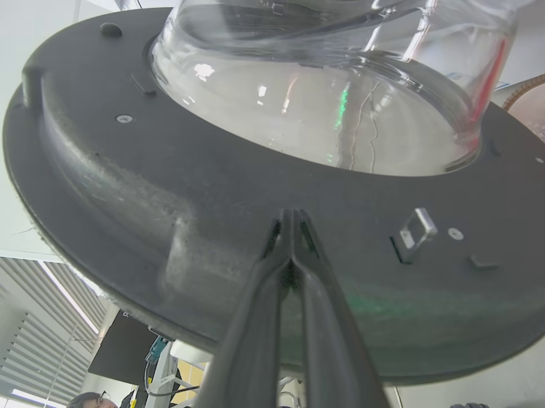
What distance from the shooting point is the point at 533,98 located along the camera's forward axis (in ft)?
1.304

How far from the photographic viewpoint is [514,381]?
0.486m

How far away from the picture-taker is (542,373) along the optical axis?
43.8cm

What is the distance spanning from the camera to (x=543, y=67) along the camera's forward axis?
429 mm
